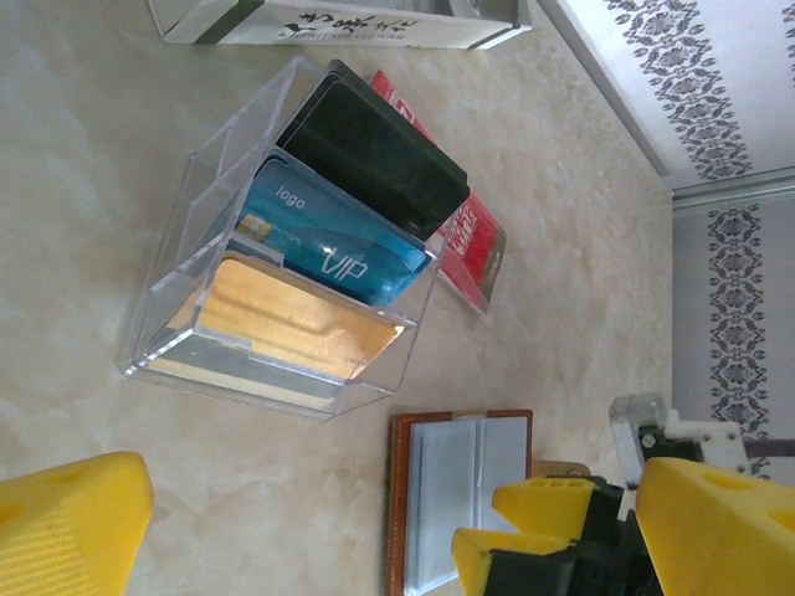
claw alignment to the blue card near (329, 241):
left 2.5 centimetres, up 0.8 centimetres
claw alignment to the black card near (373, 155):
left 0.8 centimetres, up 3.9 centimetres
closer object to fingertips the gold card near (298, 324) vs the red card near (467, 241):
the gold card
